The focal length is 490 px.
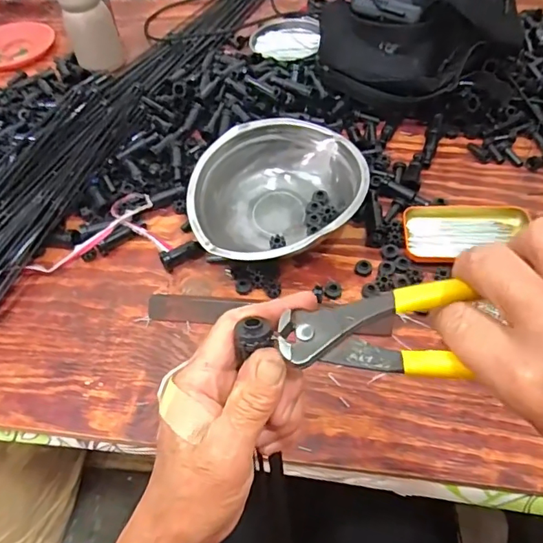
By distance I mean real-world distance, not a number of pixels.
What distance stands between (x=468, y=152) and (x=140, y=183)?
456 mm

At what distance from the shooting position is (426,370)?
22.6 centimetres

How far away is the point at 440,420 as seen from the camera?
461 mm

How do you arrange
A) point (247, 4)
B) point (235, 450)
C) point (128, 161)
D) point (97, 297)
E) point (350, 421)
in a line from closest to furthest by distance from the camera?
1. point (235, 450)
2. point (350, 421)
3. point (97, 297)
4. point (128, 161)
5. point (247, 4)

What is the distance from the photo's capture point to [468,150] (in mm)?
680

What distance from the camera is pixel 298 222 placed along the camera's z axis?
0.60 metres

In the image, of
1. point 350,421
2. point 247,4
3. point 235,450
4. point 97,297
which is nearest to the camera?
point 235,450

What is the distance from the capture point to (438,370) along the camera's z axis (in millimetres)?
225

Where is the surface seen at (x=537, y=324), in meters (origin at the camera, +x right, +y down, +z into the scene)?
(0.103, 0.020, 0.190)

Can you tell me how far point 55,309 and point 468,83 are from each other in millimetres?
635

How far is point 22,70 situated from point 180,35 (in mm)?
305

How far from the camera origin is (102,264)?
2.006ft

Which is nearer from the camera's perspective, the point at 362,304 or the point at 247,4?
the point at 362,304

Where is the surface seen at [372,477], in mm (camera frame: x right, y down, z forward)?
(94, 192, 455)

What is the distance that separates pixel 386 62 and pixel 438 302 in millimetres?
572

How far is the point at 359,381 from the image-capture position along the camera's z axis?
0.49 meters

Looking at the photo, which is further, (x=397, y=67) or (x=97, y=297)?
(x=397, y=67)

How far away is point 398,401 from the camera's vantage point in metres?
0.47

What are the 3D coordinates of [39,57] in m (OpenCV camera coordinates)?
(-0.467, -0.432, 0.983)

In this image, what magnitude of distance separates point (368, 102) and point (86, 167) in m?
0.42

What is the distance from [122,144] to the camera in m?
0.71

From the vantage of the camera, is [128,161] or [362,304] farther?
[128,161]

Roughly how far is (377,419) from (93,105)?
59.3cm
